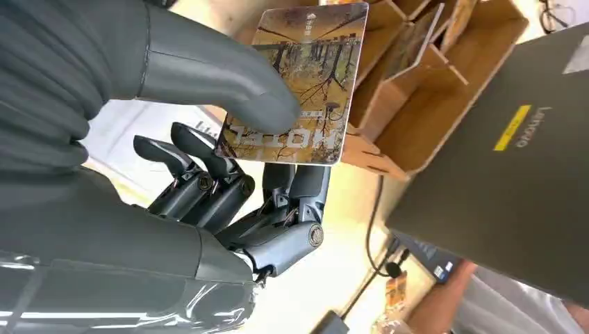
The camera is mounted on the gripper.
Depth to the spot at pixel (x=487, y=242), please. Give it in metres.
About 0.314 m.
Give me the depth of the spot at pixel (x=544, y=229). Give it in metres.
About 0.279 m.
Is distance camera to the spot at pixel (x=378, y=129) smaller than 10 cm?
No.
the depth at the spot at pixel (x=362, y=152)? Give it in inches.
About 10.3 in.
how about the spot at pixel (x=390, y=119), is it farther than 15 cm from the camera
Yes.
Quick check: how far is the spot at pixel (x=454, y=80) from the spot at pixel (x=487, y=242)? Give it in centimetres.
About 17.3 cm.
